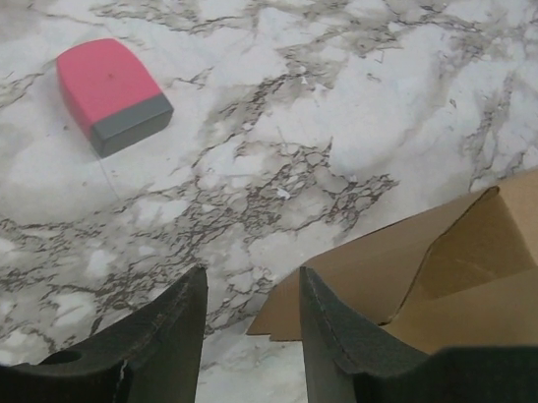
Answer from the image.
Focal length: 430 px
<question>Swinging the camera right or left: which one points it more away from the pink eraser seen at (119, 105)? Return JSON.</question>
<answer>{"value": "right"}</answer>
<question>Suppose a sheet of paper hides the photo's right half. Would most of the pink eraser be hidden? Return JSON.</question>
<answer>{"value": "no"}</answer>
